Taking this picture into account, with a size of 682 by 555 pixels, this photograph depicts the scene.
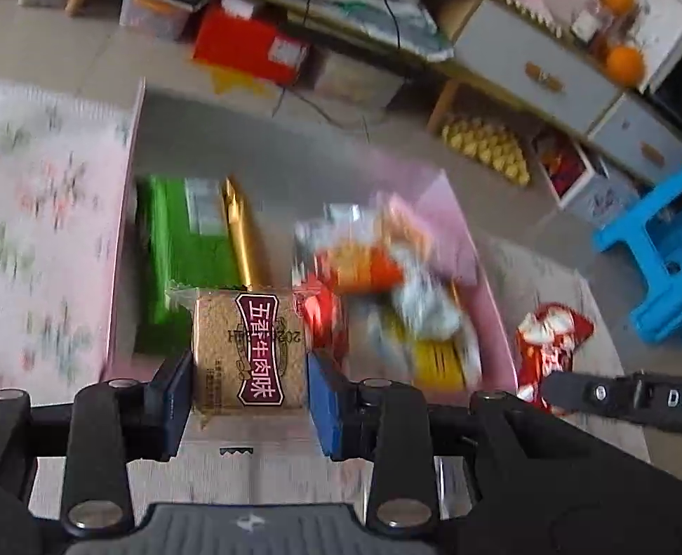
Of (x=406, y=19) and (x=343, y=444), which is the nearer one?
(x=343, y=444)

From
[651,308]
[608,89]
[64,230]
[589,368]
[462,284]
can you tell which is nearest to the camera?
[64,230]

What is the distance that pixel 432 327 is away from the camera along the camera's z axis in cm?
29.2

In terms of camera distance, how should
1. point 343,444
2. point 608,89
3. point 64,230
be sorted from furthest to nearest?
1. point 608,89
2. point 64,230
3. point 343,444

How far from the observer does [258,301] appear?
5.76 inches

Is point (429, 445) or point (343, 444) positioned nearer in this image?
point (429, 445)

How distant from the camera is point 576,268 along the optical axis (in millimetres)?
1224

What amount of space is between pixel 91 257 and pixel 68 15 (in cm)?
90.3

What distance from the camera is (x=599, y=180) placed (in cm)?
128.8

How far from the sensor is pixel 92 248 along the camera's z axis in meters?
0.264

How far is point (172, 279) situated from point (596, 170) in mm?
1353

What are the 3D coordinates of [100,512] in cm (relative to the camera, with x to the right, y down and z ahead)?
(-3.0, 3.2, 5.9)

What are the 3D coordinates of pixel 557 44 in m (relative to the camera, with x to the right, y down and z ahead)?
(0.495, -0.488, 0.997)

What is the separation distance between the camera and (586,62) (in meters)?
1.034

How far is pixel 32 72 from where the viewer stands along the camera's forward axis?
0.740m

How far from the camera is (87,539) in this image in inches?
2.13

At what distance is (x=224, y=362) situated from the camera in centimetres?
13.7

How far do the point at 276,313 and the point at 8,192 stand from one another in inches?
8.19

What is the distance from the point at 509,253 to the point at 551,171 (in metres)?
1.080

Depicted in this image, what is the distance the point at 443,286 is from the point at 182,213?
0.155m

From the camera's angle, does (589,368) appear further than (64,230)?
Yes

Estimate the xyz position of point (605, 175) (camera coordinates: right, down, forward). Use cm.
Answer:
(73.4, -25.9, 128.4)

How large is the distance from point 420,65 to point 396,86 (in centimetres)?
9.0
